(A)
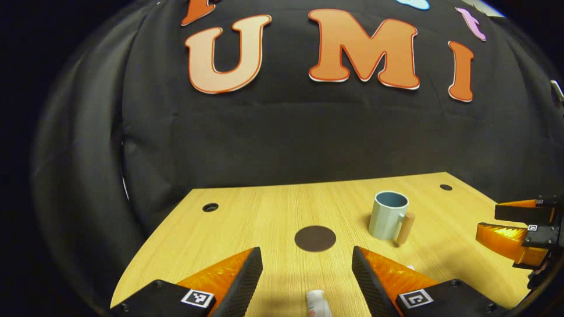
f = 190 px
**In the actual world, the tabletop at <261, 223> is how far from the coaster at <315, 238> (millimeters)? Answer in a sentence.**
They're about 143 mm apart.

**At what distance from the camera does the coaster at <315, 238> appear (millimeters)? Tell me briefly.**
361 mm, roughly.

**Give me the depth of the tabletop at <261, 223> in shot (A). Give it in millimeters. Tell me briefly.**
434 mm from the camera.

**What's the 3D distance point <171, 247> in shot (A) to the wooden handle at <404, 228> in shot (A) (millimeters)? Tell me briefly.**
About 510 mm, straight-line.

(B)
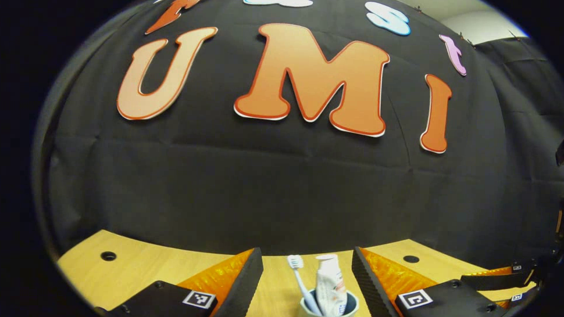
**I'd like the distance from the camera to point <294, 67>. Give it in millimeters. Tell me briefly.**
Somewhere near 423 mm.

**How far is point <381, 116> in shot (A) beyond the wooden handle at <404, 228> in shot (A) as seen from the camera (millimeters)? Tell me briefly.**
Roughly 283 mm.

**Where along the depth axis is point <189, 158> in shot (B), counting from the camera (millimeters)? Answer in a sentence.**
I'd estimate 409 mm.

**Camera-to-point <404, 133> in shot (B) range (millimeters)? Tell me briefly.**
Maybe 495 mm.

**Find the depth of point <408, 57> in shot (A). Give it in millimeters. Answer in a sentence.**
I'd say 450 mm.

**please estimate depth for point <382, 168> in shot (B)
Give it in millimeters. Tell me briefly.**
Somewhere near 495 mm.

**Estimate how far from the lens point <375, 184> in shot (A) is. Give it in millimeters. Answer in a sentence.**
That's 582 mm.

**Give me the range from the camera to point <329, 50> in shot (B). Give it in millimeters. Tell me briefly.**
434 mm from the camera.

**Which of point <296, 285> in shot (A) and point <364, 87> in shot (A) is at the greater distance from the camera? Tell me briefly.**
Looks like point <364, 87> in shot (A).

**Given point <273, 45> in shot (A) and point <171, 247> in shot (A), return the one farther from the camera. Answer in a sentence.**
Point <273, 45> in shot (A) is further.

